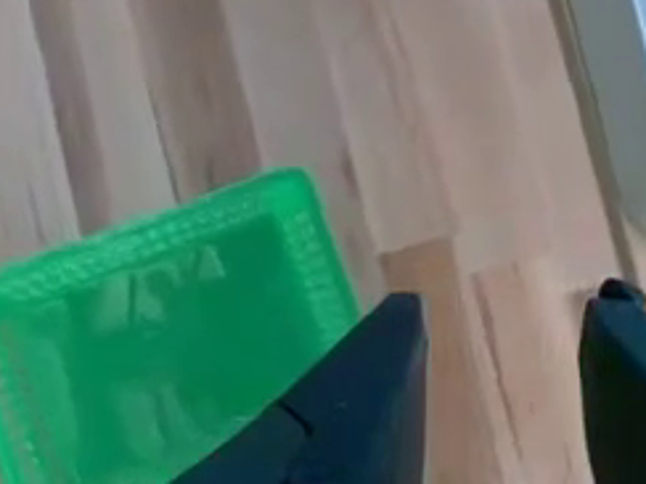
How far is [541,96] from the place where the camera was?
450mm

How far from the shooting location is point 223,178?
0.426 meters

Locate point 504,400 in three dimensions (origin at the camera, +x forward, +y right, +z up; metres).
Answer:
(0.435, 0.093, -0.080)

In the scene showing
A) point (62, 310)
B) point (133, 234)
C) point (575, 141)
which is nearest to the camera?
point (133, 234)

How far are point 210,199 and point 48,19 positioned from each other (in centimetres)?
13.1

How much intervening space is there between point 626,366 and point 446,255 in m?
0.355

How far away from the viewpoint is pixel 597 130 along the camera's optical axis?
0.973 ft

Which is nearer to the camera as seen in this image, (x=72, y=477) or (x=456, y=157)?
(x=72, y=477)

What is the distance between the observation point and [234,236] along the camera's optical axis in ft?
1.385

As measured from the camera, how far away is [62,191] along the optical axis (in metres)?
0.417

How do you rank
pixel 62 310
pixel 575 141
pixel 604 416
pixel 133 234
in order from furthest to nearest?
pixel 575 141 > pixel 62 310 > pixel 133 234 > pixel 604 416

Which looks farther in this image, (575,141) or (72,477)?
(575,141)

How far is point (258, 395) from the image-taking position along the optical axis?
1.376 feet

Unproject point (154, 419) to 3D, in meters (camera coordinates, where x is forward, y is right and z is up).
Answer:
(0.413, -0.075, -0.081)

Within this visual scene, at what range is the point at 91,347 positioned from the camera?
41.2cm

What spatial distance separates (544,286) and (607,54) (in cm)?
19.0

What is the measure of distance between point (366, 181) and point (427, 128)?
0.043m

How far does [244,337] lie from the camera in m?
0.421

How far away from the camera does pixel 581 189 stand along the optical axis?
449 millimetres

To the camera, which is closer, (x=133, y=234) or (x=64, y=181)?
(x=133, y=234)

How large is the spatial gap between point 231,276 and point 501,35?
0.190m

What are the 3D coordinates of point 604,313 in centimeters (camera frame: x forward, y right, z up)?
(9.6, 3.2, -0.8)

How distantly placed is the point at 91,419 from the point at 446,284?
0.178 m
